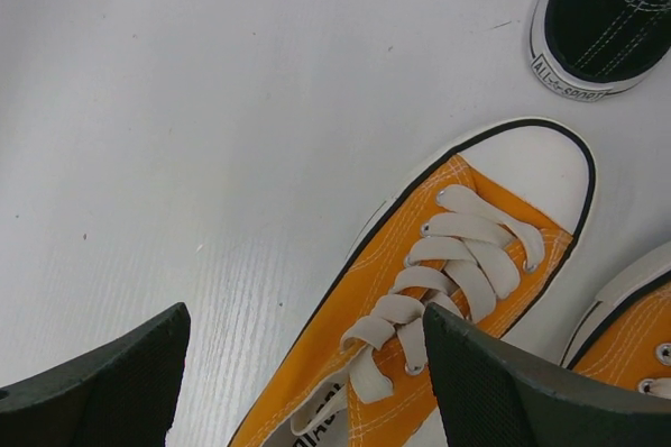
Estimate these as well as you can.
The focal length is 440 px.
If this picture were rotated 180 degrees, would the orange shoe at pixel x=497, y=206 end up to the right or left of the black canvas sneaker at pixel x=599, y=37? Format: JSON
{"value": "right"}
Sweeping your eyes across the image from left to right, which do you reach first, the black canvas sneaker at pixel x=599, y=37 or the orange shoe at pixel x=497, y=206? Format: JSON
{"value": "the orange shoe"}
